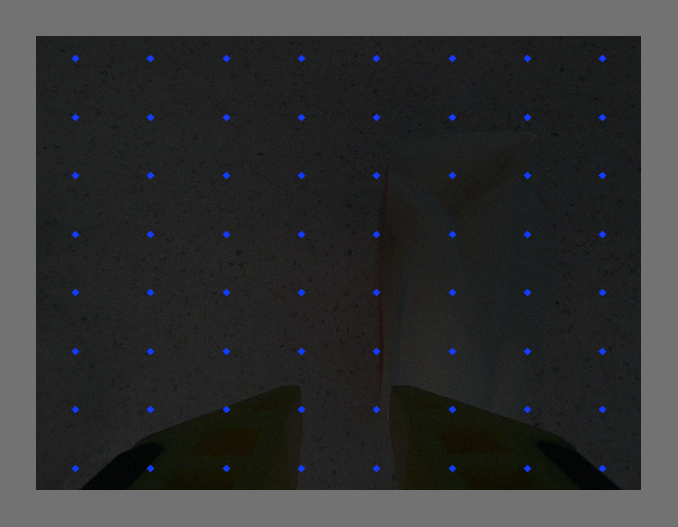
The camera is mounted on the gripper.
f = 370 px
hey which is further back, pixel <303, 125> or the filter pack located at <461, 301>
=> That's pixel <303, 125>.
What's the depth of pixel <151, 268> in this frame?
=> Pixel <151, 268> sits about 24.3cm away.
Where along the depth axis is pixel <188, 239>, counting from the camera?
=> The depth is 24.6cm.
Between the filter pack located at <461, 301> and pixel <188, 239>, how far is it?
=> They're about 18.9cm apart.
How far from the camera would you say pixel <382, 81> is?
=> 25.9cm from the camera.
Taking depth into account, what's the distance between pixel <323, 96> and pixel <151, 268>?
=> Best guess: 16.7cm.
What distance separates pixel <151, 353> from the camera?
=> 23.3cm, roughly.
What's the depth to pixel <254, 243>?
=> Its depth is about 24.3cm.
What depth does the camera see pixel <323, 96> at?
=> I'd estimate 26.0cm.
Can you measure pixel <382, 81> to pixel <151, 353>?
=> ~23.9cm
